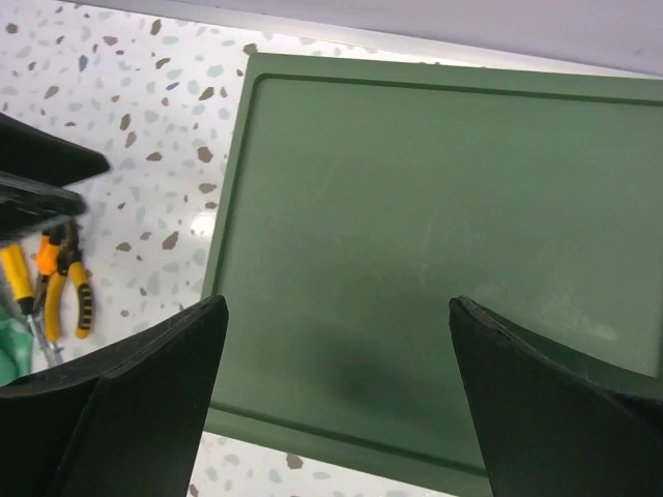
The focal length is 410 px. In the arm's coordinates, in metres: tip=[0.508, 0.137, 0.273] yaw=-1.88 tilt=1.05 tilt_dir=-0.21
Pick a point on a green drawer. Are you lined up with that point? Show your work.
Green drawer: at (392, 191)
Where the gripper would land if lowered straight down: (349, 307)
Gap right in the image ≈ 0.021 m
Gap up in the image ≈ 0.051 m
Image right, in the arm's axes = (cos(yaw), sin(yaw)) = (cos(-1.88), sin(-1.88)) = (-0.304, -0.953)
Image up, in the arm's axes = (-sin(yaw), cos(yaw)) = (0.953, -0.304)
Move = gap right × image right + gap up × image up = 0.021 × (-0.304, -0.953) + 0.051 × (0.953, -0.304) = (0.042, -0.036) m
New position = tip + move = (0.508, 0.137) + (0.042, -0.036) = (0.550, 0.101) m
Distance to move = √(0.042² + (-0.036)²) = 0.055 m
Lined up (within 0.02 m)? 0.055 ≥ 0.02, so no
